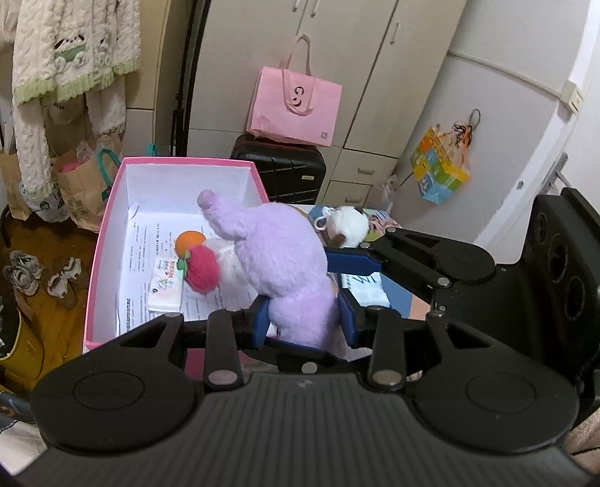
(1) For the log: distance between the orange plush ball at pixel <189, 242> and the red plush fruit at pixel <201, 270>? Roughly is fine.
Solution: 6 cm
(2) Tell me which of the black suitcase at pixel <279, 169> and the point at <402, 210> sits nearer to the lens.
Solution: The black suitcase at pixel <279, 169>
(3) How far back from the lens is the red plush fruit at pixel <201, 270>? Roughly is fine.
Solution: 32 cm
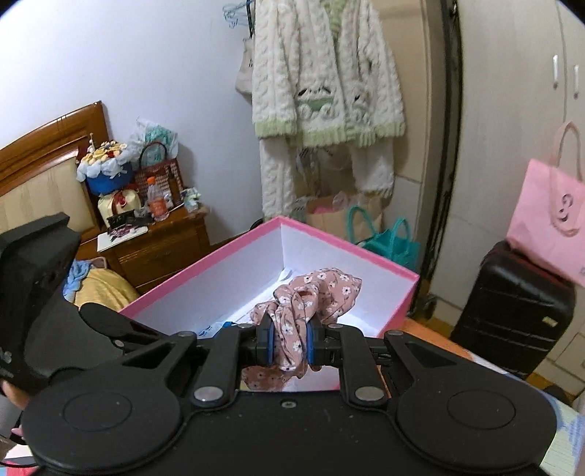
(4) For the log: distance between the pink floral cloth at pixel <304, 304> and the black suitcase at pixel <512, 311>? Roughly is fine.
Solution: 77 cm
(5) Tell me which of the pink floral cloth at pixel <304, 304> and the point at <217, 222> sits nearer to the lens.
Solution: The pink floral cloth at pixel <304, 304>
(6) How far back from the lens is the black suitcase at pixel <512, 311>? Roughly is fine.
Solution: 56 cm
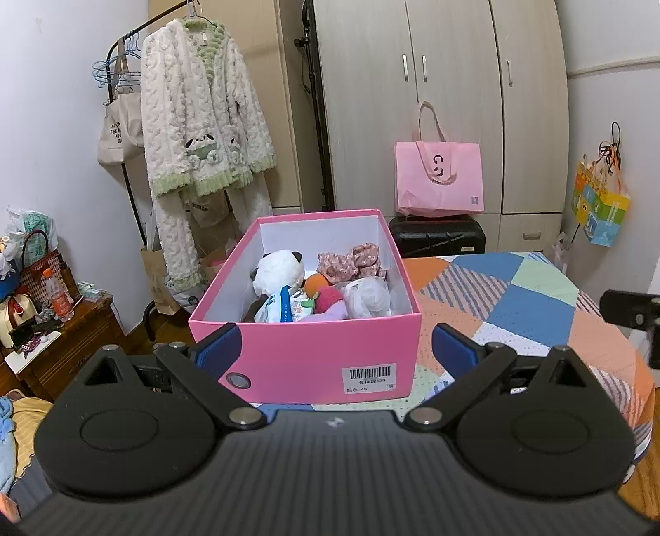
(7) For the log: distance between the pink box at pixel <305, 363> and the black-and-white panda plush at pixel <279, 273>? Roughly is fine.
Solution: 19 cm
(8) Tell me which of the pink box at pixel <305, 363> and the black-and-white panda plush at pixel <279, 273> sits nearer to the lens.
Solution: The pink box
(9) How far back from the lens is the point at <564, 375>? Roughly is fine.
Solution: 7 cm
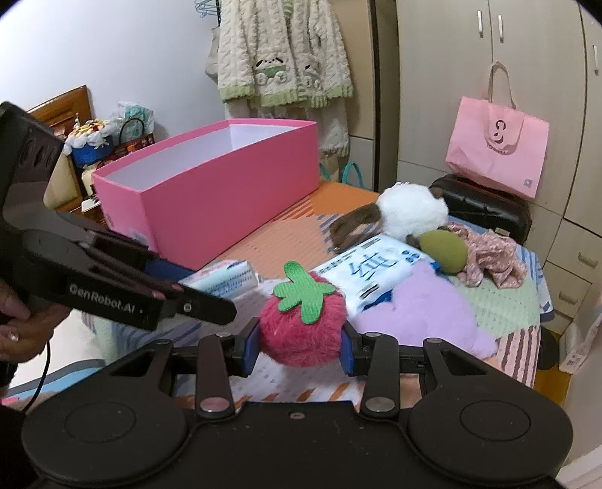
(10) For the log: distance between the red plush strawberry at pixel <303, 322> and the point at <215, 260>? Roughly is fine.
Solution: 21 cm
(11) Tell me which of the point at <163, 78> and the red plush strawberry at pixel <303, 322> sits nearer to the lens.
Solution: The red plush strawberry at pixel <303, 322>
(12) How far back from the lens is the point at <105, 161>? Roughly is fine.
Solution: 98 cm
